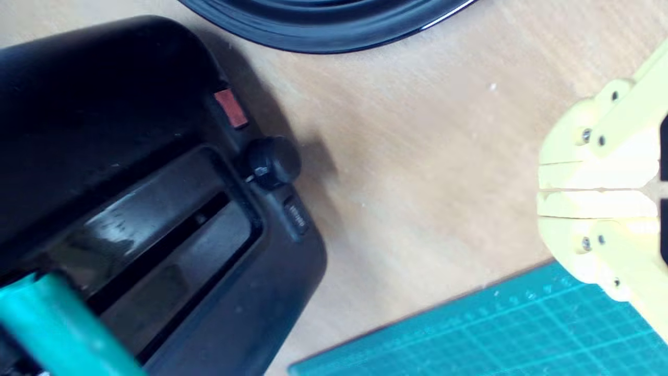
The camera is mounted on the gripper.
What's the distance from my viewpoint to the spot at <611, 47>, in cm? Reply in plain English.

Relative to the camera, the spot at <611, 47> sits at a depth of 20.7cm.

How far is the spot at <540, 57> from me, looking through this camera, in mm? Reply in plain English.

Relative to the camera, the spot at <540, 57> sits at a depth of 224mm.

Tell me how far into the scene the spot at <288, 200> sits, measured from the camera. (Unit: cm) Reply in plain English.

The spot at <288, 200> has a depth from the camera of 28.7cm.

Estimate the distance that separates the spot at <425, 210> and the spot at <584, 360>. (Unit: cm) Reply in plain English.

Between the spot at <425, 210> and the spot at <584, 360>, the distance is 17.7cm.

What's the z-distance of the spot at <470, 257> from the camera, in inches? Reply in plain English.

From the viewpoint of this photo, the spot at <470, 257> is 12.2in away.

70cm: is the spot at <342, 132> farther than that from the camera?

no

